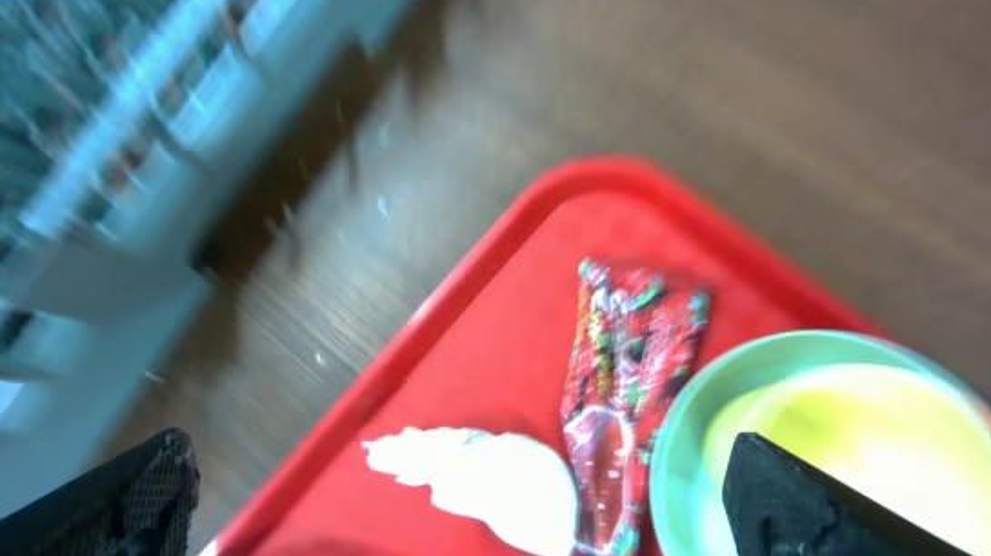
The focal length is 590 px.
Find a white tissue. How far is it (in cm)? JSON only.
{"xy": [499, 480], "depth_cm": 25.2}
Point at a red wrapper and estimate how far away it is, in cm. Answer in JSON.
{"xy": [640, 302], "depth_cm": 27.5}
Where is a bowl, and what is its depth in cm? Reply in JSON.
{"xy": [750, 391], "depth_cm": 22.4}
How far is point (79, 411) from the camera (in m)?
0.283
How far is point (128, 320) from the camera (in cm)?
28.1
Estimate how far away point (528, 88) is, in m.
0.309
